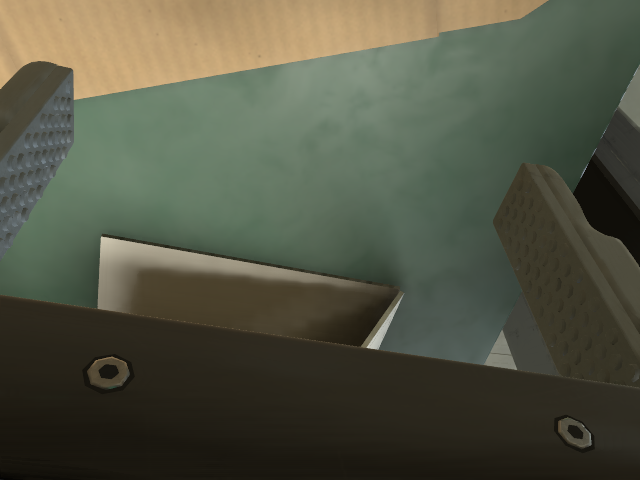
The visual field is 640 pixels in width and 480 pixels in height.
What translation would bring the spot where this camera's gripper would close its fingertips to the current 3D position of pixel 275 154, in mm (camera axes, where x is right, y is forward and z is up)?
(-20, 180, 25)

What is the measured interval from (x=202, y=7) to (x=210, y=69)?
30 mm

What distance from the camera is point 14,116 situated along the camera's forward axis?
114 millimetres

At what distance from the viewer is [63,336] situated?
0.061 metres

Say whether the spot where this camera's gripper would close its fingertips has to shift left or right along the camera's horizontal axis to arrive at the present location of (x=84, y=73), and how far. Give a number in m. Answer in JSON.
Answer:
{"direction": "left", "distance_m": 0.113}

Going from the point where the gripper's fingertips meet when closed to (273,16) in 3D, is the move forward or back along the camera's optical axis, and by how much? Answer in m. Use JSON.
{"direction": "forward", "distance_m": 0.132}

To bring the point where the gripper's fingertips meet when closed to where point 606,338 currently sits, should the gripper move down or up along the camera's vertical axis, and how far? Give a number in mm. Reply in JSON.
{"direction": "down", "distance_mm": 40}

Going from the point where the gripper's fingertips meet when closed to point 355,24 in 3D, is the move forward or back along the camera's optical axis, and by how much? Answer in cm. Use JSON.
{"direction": "forward", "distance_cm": 13.5}

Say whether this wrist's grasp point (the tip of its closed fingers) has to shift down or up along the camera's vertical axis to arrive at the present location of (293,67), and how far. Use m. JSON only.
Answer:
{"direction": "up", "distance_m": 0.065}

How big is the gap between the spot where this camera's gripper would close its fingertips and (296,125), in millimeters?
174

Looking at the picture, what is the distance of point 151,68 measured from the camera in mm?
296

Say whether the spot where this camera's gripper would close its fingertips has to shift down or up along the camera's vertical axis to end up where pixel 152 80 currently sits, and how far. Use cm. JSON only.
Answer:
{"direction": "up", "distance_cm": 5.8}

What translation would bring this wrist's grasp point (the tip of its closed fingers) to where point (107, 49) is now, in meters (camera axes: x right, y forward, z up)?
(-0.099, 0.139, 0.070)

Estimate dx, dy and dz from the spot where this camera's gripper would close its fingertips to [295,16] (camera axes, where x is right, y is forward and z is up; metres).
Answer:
(-0.007, 0.132, 0.084)

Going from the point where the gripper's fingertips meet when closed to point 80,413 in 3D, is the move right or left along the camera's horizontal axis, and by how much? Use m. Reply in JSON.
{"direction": "left", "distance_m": 0.018}

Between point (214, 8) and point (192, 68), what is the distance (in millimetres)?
32

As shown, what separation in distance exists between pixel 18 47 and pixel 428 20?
19.8 cm

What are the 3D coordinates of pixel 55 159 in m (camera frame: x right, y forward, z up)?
(-0.059, 0.134, 0.018)

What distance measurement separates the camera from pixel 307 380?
6.4 centimetres

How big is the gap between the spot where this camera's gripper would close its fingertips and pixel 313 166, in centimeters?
18.6
